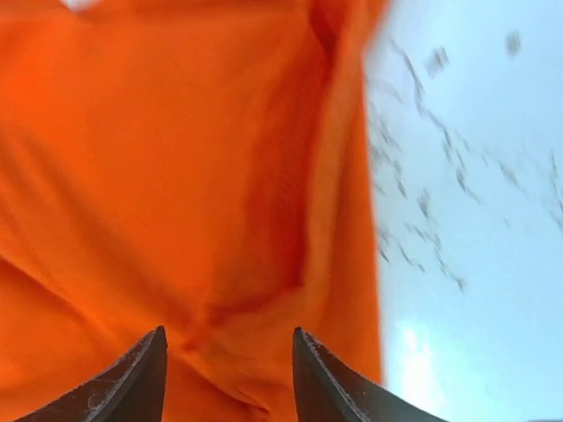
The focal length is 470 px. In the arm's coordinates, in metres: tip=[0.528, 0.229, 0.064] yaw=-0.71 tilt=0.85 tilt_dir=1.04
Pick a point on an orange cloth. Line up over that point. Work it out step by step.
Orange cloth: at (139, 162)
Spot straight below the gripper: (249, 325)
Error right in the picture ≈ -0.047 m
Error up in the picture ≈ 0.068 m
Picture right, in the arm's axes = (cos(yaw), sin(yaw)) = (cos(-0.71), sin(-0.71)) = (0.758, -0.652)
Picture up, in the arm's axes = (-sin(yaw), cos(yaw)) = (0.652, 0.758)
Move = error right · picture right + error up · picture up = -0.047 · (0.758, -0.652) + 0.068 · (0.652, 0.758) = (0.009, 0.082) m
New position = tip + move = (0.528, 0.229) + (0.009, 0.082) = (0.537, 0.311) m
Length of the move = √(0.009² + 0.082²) = 0.082 m
Lined up before the move (within 0.02 m)? 0.082 ≥ 0.02, so no
